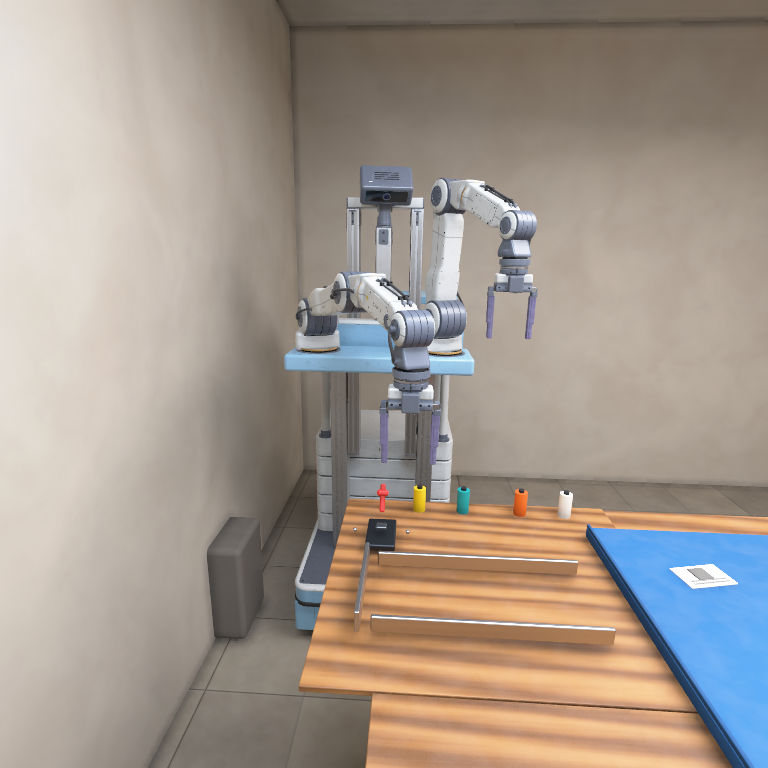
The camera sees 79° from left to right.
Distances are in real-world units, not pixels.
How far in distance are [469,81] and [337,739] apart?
2744 mm

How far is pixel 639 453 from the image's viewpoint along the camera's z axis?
108.65 inches

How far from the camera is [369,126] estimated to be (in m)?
2.40

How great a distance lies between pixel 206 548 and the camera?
1.51 m

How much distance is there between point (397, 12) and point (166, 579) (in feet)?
8.25

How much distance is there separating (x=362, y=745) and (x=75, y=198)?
1.47m

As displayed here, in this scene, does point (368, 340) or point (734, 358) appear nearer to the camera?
point (368, 340)

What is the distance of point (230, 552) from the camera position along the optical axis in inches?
59.54

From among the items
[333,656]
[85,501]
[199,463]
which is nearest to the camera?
[333,656]

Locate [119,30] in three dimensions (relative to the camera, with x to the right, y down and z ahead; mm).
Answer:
(-565, -755, 998)

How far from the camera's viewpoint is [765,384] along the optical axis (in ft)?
8.58

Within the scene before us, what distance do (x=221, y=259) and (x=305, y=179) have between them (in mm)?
1144

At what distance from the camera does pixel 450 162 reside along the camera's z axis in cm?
242.3

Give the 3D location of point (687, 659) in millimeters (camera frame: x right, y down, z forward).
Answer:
(427, 387, 657)

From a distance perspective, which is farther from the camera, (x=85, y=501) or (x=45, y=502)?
(x=85, y=501)

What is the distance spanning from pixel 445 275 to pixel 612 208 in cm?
164.0

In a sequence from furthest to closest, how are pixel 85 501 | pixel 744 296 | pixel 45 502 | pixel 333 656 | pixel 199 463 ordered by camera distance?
1. pixel 744 296
2. pixel 199 463
3. pixel 85 501
4. pixel 45 502
5. pixel 333 656

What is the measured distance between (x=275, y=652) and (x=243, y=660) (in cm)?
10.2

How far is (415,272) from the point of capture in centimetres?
147.8

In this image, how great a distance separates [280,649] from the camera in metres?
1.56

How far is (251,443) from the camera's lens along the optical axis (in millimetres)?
1921

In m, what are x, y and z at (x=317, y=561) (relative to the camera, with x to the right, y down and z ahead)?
(-0.237, 0.634, 1.668)
